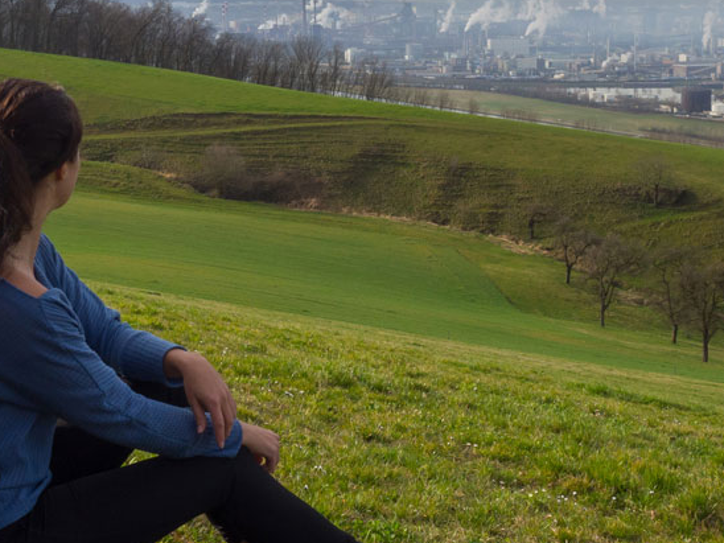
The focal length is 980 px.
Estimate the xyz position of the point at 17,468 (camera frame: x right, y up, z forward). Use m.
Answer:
(-1.48, -0.84, 4.47)

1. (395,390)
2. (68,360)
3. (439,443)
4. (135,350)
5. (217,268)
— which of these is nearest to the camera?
(68,360)

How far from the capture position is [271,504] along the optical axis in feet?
15.9

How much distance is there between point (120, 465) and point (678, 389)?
2192 centimetres

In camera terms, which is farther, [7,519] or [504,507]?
[504,507]

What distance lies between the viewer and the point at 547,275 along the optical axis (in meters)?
63.8

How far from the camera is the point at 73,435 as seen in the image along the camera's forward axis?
200 inches

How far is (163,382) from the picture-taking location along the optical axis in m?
5.22

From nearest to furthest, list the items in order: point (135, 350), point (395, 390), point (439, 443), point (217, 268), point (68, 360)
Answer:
point (68, 360)
point (135, 350)
point (439, 443)
point (395, 390)
point (217, 268)

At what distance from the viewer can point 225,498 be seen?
15.8 feet

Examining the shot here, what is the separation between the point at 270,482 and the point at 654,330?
55808 millimetres

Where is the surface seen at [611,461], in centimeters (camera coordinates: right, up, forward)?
(217, -165, 855)

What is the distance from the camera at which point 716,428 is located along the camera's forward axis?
1306cm

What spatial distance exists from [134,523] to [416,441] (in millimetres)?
4619

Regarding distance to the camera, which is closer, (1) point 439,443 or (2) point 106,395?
(2) point 106,395

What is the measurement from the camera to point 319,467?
25.4 ft

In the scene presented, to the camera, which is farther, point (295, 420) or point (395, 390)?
point (395, 390)

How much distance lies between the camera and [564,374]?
21.5 m

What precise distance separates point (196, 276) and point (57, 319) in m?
35.9

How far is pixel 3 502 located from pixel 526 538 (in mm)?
3598

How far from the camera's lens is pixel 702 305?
53.7m

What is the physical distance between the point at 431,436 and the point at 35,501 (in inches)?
204

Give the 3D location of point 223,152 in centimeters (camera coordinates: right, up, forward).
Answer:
(-1100, 961, 7918)
